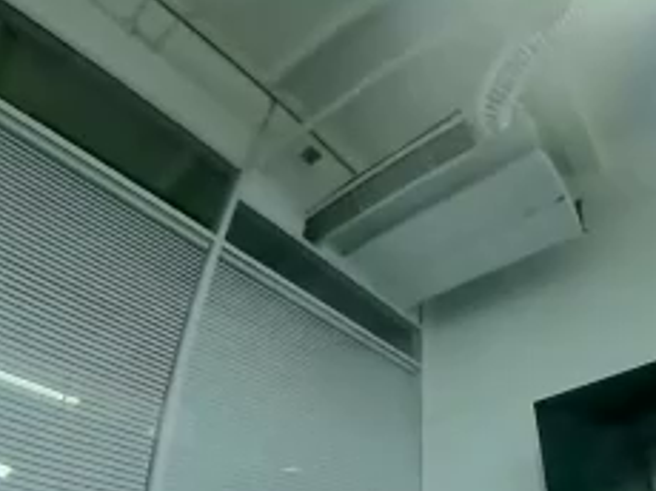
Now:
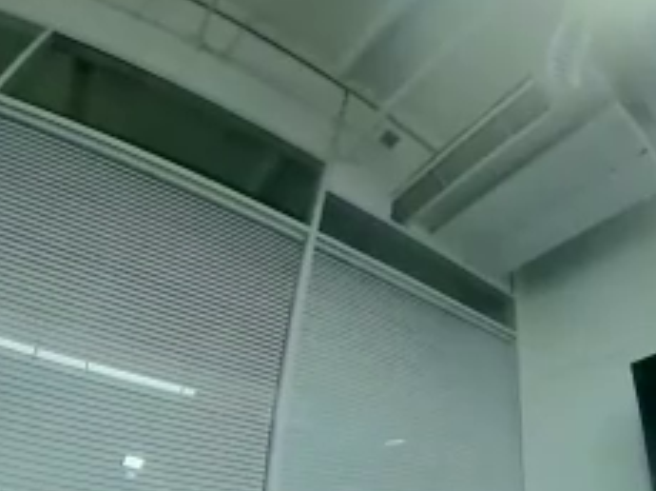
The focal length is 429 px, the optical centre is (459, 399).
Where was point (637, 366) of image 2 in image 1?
[539, 405]
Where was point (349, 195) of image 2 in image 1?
[261, 207]
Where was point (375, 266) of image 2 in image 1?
[280, 284]
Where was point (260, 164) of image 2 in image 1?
[174, 163]
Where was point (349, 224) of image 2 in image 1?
[258, 237]
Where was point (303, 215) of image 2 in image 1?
[211, 222]
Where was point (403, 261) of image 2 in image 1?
[311, 281]
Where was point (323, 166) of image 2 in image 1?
[238, 174]
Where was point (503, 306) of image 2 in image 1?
[409, 337]
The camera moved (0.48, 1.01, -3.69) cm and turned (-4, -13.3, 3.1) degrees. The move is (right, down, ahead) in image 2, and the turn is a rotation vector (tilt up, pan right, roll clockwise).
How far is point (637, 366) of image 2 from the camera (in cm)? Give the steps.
Match in image 1: (539, 405)
Lens distortion: too large to triangulate
Depth by eye ≈ 167.0 cm
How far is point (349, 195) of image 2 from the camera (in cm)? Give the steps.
Match in image 1: (261, 207)
Lens distortion: too large to triangulate
Depth by eye ≈ 186.2 cm
